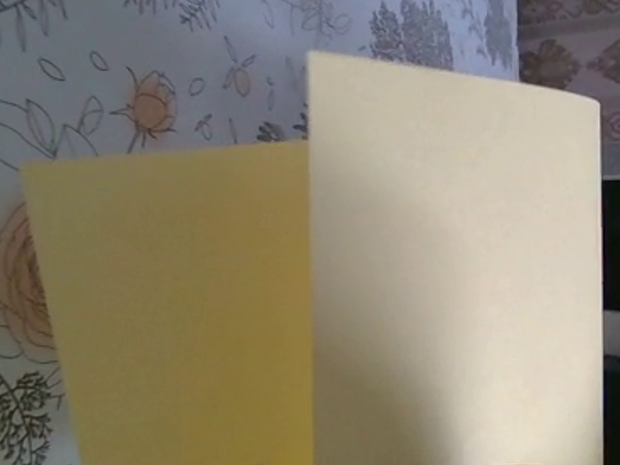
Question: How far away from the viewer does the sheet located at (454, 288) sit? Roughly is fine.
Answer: Close to 0.10 m.

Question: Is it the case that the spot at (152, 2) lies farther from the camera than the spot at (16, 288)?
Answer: yes

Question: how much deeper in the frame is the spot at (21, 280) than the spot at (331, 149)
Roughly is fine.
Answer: The spot at (21, 280) is farther by 0.07 m.

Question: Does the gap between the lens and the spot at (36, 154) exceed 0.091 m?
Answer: yes

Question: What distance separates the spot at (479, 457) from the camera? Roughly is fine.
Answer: About 0.10 m from the camera.

